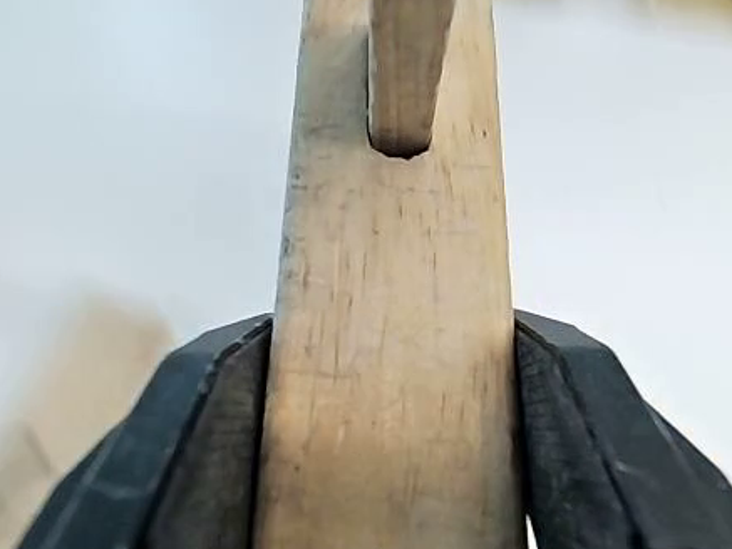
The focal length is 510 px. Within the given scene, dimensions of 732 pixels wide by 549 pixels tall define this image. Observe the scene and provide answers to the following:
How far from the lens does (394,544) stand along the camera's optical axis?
2.83 inches

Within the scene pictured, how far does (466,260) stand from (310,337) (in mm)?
31

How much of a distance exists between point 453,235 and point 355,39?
0.050m

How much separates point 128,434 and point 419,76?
67mm

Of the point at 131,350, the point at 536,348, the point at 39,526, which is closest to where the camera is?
the point at 39,526

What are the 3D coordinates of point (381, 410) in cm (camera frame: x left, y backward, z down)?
(-0.2, -8.0, 2.2)

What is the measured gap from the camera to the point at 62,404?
7.83 inches

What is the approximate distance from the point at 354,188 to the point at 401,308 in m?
0.026

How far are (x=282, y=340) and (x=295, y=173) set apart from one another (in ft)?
0.110

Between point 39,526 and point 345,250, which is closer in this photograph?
point 39,526

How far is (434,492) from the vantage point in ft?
0.245

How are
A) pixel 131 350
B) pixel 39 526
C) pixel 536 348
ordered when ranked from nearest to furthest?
pixel 39 526
pixel 536 348
pixel 131 350

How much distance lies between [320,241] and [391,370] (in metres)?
0.027

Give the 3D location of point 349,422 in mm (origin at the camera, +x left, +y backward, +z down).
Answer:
(3, -79, 24)

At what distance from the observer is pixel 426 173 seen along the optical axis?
0.099m

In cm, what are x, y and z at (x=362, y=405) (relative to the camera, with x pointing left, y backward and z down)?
(0.0, -8.0, 2.1)

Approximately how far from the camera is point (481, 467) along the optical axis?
77mm

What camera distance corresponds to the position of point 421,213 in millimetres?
96

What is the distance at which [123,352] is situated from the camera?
214 millimetres

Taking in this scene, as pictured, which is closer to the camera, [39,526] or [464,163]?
[39,526]

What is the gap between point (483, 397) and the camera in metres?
0.081

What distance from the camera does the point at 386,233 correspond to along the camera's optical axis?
9.4cm

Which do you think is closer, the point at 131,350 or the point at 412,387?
the point at 412,387
